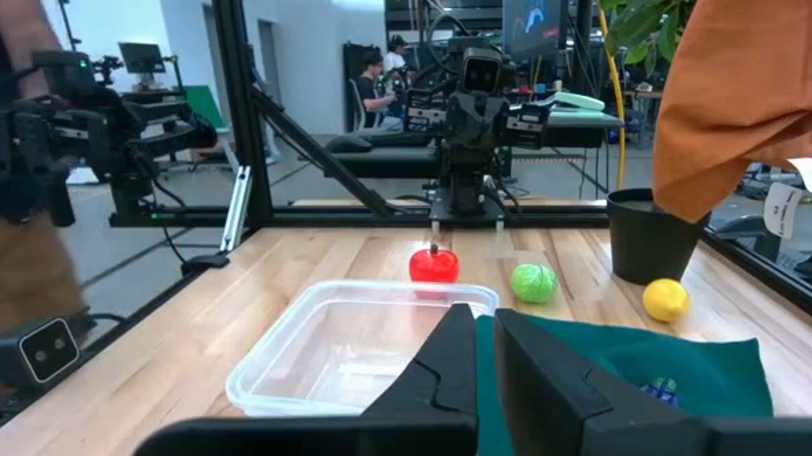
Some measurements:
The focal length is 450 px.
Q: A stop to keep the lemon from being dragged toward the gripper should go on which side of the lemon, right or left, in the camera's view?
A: left
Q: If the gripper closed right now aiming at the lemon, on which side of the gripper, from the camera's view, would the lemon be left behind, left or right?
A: right
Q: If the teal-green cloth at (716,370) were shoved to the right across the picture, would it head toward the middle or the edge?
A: the edge
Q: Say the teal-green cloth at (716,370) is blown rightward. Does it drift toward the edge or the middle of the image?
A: the edge
